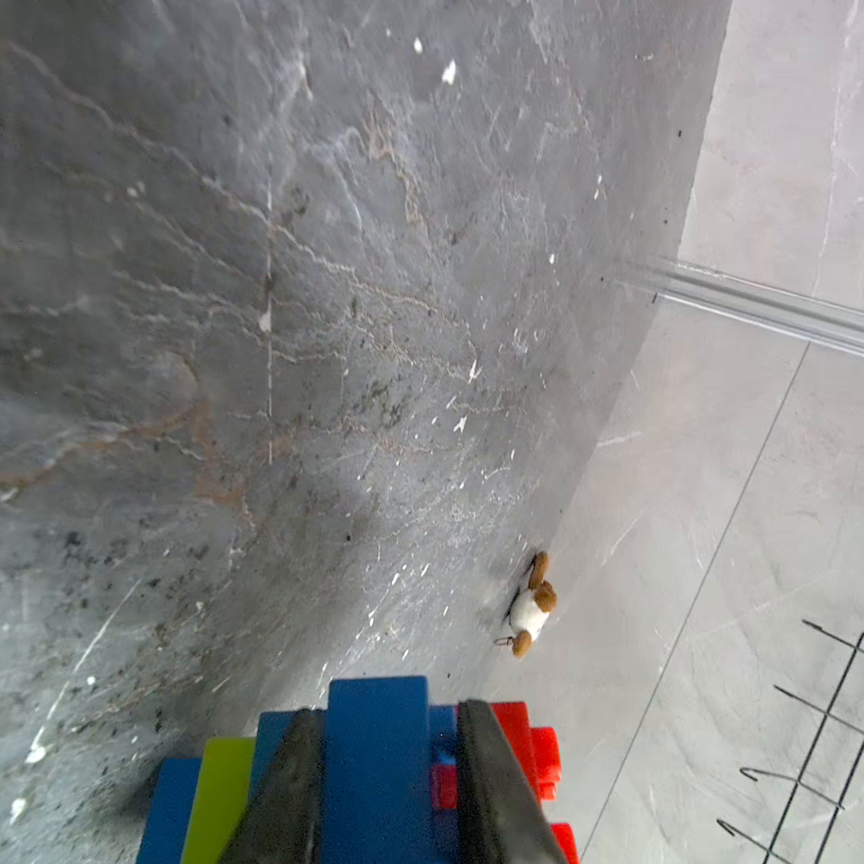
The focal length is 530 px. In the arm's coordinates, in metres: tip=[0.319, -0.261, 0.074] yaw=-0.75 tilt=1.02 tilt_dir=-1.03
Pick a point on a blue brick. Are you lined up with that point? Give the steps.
Blue brick: pixel (378, 776)
Going straight down, the gripper lands at: (390, 741)
Gap right in the image ≈ -0.008 m
Gap up in the image ≈ 0.004 m
Image right, in the arm's axes = (cos(yaw), sin(yaw)) = (cos(-0.75), sin(-0.75)) = (0.732, -0.682)
Image up, in the arm's axes = (-sin(yaw), cos(yaw)) = (0.682, 0.732)
Move = gap right × image right + gap up × image up = -0.008 × (0.732, -0.682) + 0.004 × (0.682, 0.732) = (-0.003, 0.008) m
Target = tip + move = (0.319, -0.261) + (-0.003, 0.008) = (0.316, -0.253) m
Length of the move = √((-0.003)² + 0.008²) = 0.009 m
Lined up (within 0.02 m)? 0.009 < 0.02, so yes
